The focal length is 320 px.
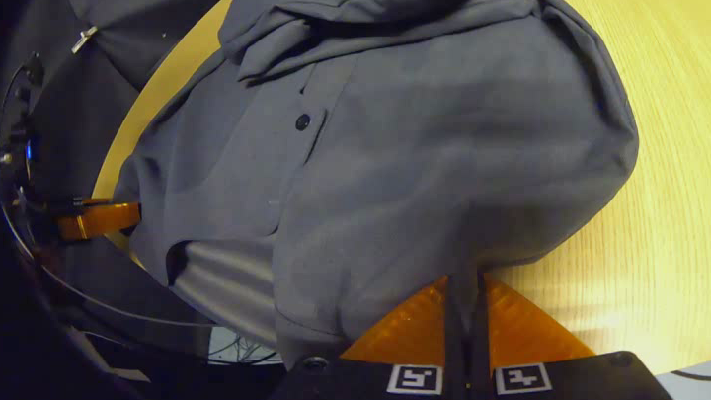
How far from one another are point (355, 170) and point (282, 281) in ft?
0.293

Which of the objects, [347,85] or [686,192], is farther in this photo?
[347,85]

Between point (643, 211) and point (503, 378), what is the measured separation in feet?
0.419

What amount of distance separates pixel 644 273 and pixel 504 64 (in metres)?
0.180

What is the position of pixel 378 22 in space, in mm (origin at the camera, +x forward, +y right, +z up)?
(207, 8, 151)

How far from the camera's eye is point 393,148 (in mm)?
194

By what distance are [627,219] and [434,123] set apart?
132mm

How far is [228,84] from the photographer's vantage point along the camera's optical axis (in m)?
0.330

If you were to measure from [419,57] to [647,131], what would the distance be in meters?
0.180

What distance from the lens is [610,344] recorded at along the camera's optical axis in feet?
0.333

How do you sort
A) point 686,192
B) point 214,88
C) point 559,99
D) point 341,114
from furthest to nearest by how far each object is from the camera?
point 214,88 → point 341,114 → point 559,99 → point 686,192

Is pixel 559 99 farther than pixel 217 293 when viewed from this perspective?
No

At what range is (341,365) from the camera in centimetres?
8.2

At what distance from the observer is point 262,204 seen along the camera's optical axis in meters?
0.222

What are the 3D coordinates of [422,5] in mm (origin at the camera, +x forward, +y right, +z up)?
(192, 39, 163)

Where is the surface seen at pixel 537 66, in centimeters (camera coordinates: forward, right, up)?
(17.1, 12.0, 10.2)

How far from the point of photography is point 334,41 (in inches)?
9.90

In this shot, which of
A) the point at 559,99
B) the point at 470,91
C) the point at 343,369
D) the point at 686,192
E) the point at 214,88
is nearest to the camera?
the point at 343,369

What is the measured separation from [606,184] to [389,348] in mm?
135

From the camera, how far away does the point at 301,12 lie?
218 millimetres

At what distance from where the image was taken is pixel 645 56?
13.4cm

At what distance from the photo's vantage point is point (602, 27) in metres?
0.160

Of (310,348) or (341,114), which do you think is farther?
(341,114)
